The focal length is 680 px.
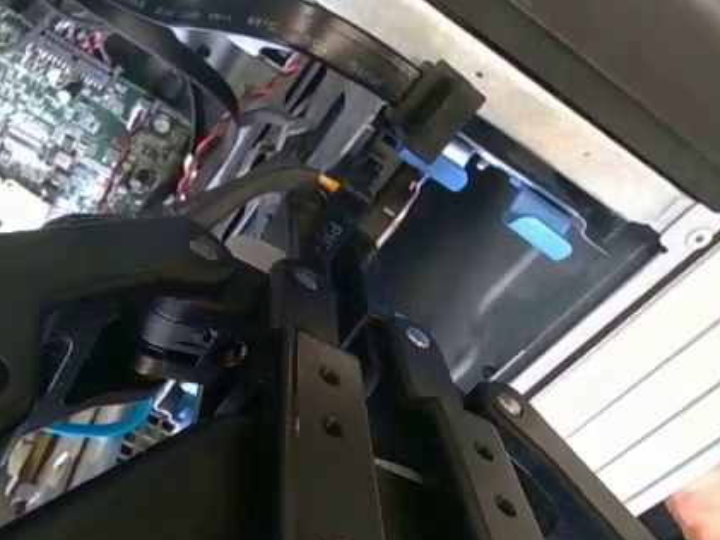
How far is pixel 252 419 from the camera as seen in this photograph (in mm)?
89

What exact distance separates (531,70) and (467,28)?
0.047 ft

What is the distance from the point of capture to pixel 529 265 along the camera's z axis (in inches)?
7.76

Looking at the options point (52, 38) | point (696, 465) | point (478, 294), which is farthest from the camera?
point (696, 465)

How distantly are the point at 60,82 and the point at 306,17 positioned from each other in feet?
0.687

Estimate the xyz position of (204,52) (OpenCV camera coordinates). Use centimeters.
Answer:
(-6.4, -9.0, 27.4)

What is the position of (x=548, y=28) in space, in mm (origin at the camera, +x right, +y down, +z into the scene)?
(33, -42, 121)

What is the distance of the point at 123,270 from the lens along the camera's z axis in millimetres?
94

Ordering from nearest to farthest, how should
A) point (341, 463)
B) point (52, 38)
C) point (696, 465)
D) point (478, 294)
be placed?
point (341, 463) → point (478, 294) → point (52, 38) → point (696, 465)

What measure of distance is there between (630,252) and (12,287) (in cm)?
13.2

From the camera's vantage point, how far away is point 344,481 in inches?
3.05

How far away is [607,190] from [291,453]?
3.70 inches

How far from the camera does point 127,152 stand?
290 mm

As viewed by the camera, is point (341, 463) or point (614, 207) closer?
point (341, 463)

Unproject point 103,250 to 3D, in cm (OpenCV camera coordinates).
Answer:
(-3.7, -0.3, 9.5)

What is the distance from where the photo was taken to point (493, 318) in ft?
0.653

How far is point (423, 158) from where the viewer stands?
0.112m

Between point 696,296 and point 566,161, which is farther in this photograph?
point 696,296

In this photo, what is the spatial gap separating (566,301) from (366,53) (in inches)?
3.69

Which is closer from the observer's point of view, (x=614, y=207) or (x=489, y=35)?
(x=489, y=35)

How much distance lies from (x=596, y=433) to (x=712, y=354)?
8.0 centimetres

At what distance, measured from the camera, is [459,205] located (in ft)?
0.817

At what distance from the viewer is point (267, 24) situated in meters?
0.103
